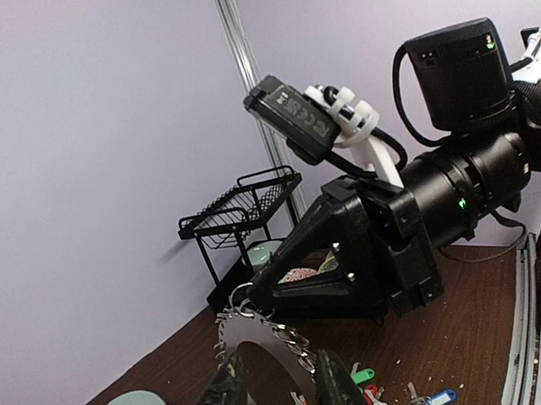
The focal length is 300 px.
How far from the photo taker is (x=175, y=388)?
1.612 ft

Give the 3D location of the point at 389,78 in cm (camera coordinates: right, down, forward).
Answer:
(28.5, -30.2, 63.2)

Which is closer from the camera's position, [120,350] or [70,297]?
[70,297]

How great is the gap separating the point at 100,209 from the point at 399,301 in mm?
627

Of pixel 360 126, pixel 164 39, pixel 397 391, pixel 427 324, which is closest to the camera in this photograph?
pixel 360 126

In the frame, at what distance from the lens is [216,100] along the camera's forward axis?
815 millimetres

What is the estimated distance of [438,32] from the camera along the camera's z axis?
123mm

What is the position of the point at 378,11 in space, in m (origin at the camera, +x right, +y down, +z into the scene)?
(0.251, -0.453, 0.566)

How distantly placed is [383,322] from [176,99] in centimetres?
71.6

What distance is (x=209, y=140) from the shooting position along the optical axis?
2.612 ft

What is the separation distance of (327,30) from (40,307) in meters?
0.93

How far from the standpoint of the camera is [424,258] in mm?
125

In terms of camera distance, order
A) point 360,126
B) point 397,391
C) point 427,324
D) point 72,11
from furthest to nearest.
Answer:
1. point 72,11
2. point 427,324
3. point 397,391
4. point 360,126

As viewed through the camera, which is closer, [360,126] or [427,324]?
[360,126]

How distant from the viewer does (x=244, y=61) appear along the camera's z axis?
0.86 m

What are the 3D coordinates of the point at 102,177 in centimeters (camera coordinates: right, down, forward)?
(-37.5, -5.8, 58.5)

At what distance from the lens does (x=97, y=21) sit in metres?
0.55

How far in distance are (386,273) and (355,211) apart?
0.04 m

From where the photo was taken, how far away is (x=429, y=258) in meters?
0.12

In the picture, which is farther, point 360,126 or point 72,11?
point 72,11

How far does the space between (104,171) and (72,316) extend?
13.01 inches

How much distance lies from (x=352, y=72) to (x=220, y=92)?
1.256 ft

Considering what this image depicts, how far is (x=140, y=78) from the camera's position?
649 mm
